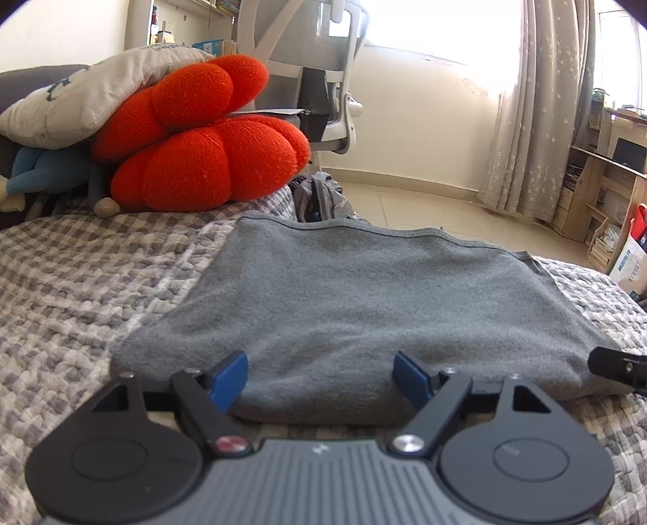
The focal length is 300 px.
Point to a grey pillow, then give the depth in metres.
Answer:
(97, 93), 0.284 metres

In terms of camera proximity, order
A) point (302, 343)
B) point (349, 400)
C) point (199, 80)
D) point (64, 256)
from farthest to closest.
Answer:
point (199, 80)
point (64, 256)
point (302, 343)
point (349, 400)

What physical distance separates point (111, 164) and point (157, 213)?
0.235 meters

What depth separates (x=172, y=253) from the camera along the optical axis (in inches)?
11.92

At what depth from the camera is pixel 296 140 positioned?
1.550 ft

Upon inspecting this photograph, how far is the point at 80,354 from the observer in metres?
0.171

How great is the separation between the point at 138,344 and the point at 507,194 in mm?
2291

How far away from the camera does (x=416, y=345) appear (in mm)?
171

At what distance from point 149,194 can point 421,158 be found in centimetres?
207.6

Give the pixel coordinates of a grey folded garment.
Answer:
[364,307]

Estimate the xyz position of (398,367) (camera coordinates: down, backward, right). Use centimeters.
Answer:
(4.0, -13.9, 3.8)

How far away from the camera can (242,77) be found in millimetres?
402

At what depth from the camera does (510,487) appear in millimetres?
41

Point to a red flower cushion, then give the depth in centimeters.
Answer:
(202, 141), 36.0 centimeters

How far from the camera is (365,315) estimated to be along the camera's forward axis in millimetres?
216

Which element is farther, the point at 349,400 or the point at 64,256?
the point at 64,256

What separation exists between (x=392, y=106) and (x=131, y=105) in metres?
1.969

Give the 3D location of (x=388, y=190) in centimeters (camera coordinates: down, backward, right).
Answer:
(-68.2, -207.8, 50.3)

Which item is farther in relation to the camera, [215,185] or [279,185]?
[279,185]

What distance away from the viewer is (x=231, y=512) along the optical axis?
0.040m
